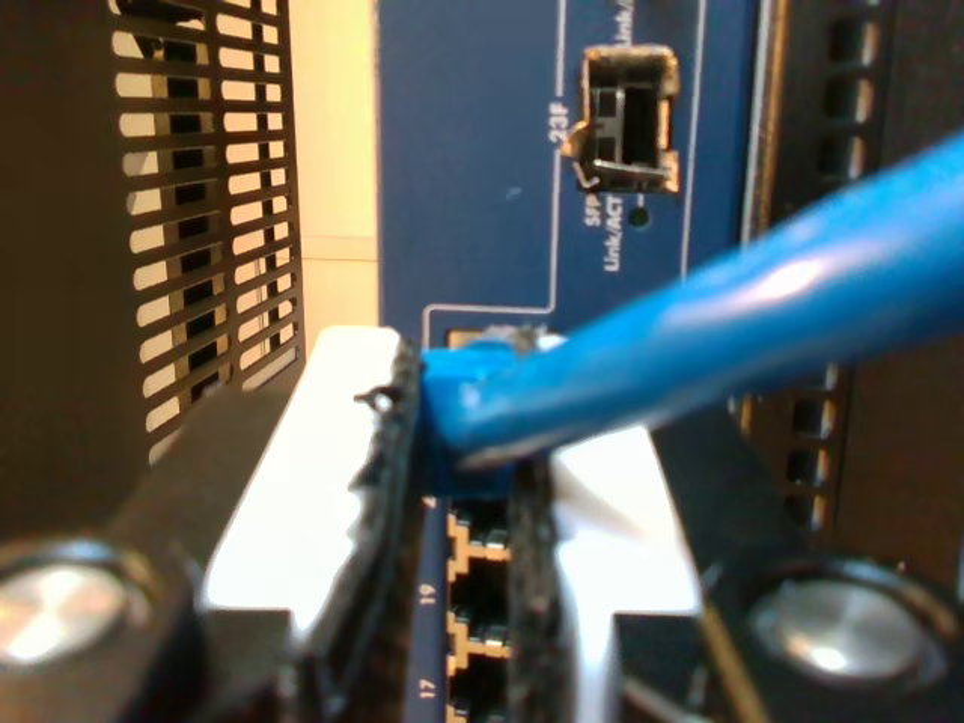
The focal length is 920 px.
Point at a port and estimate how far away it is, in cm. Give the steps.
Pixel: (621, 143)
Edge pixels: (621, 47), (621, 190)
Size in the image = 190 - 47 = 143 px
Actual size: about 1.6 cm
Distance from the camera = focal length * actual size / size in the image = 920 * 1.6 / 143 = 10.3 cm
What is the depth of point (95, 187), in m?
0.318
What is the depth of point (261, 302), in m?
0.469
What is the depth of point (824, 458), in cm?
10.4
